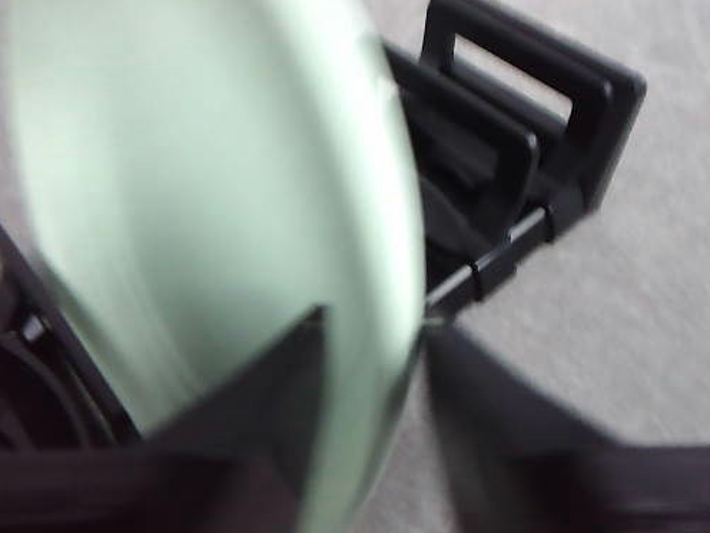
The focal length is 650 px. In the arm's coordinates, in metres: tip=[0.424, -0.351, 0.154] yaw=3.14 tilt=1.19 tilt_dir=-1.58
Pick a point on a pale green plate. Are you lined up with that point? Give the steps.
Pale green plate: at (212, 145)
Where the gripper would land if lowered straight down: (374, 324)
Offset right in the image: about -0.038 m
Offset up in the image: about 0.042 m
Image right, in the arm's axes = (cos(yaw), sin(yaw)) = (cos(3.14), sin(3.14)) = (-1.000, 0.002)
Image up, in the arm's axes = (-sin(yaw), cos(yaw)) = (-0.002, -1.000)
Move = offset right * image right + offset up * image up = -0.038 * (-1.000, 0.002) + 0.042 * (-0.002, -1.000) = (0.038, -0.042) m
Target = tip + move = (0.424, -0.351) + (0.038, -0.042) = (0.462, -0.393) m
Length of the move = sqrt(0.038^2 + (-0.042)^2) = 0.057 m
Lined up (within 0.02 m)? 0.057 >= 0.02, so no
